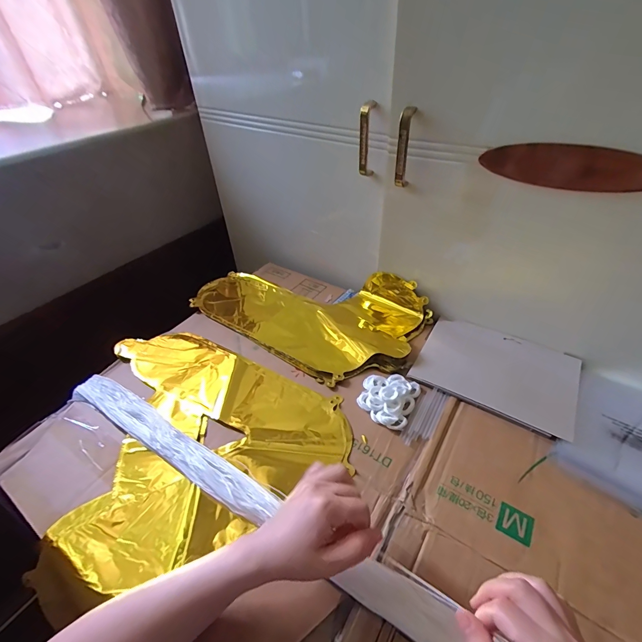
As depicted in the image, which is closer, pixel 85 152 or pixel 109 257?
pixel 85 152

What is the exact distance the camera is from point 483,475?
0.412 metres

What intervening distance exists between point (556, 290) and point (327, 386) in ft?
1.283

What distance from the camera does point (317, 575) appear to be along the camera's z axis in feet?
0.912

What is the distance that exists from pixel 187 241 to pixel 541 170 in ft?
2.759

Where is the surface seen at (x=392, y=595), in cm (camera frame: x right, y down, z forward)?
(6.8, 26.1, 33.1)

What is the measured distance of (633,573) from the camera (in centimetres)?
33.8

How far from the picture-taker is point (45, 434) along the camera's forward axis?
48.8 cm

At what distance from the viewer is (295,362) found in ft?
1.830

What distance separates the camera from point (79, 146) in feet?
2.316

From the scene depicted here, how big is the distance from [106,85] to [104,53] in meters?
0.124

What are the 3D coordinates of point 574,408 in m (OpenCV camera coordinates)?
(0.340, 0.118, 0.468)

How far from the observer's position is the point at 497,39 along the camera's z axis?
0.567m

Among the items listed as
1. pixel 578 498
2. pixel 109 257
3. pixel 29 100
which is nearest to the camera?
pixel 578 498

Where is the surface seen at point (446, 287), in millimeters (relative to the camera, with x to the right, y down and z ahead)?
(216, -58, 602)

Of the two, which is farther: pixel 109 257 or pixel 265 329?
pixel 109 257

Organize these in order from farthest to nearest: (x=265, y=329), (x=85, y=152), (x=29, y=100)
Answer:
(x=29, y=100), (x=85, y=152), (x=265, y=329)

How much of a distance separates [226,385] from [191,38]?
1644mm

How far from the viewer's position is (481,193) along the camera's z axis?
1.675 ft

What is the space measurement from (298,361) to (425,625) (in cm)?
34.7

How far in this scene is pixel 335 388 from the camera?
517 mm

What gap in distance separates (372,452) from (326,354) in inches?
6.79
